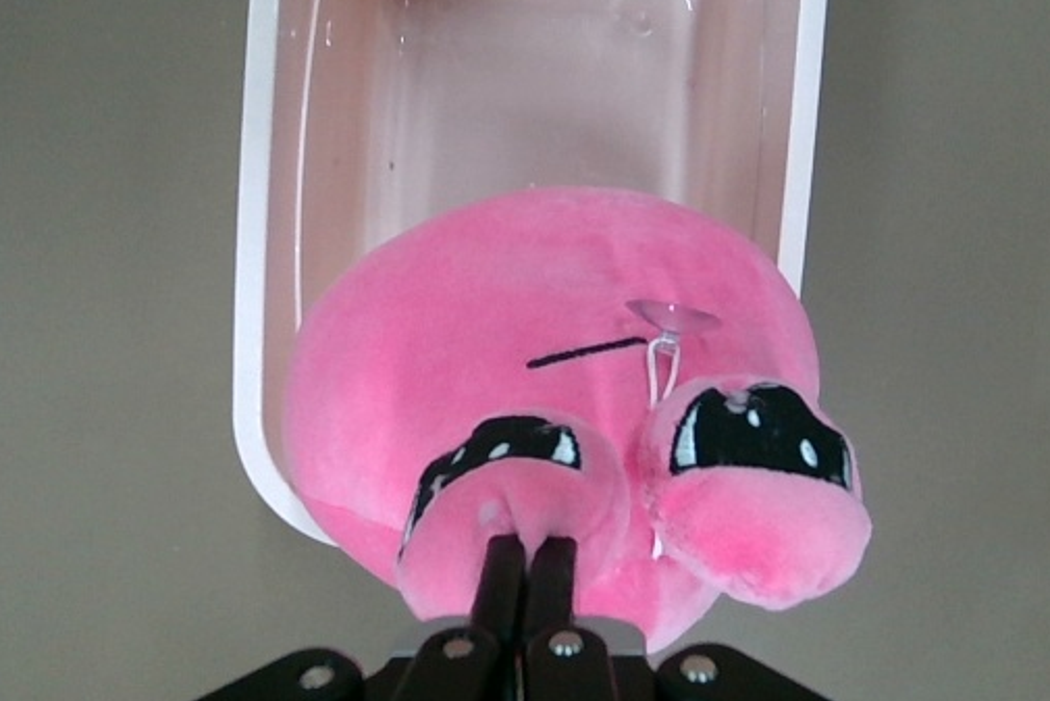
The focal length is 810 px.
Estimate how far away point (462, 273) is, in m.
0.22
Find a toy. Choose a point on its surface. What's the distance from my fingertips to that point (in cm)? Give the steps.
Where the fingertips would meet: at (532, 581), depth ≈ 16.4 cm
Toy: at (568, 362), depth ≈ 20.6 cm
Ahead = object depth - fingertip depth = 20.6 - 16.4 = 4.2 cm
Right of the fingertips ≈ 0.7 cm
Down from the fingertips ≈ -4.1 cm
Total distance = √(ahead² + right² + down²) = √(4.2² + 0.7² + (-4.1)²) = 5.9 cm
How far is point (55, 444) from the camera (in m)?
0.47
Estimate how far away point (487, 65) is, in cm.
46.4
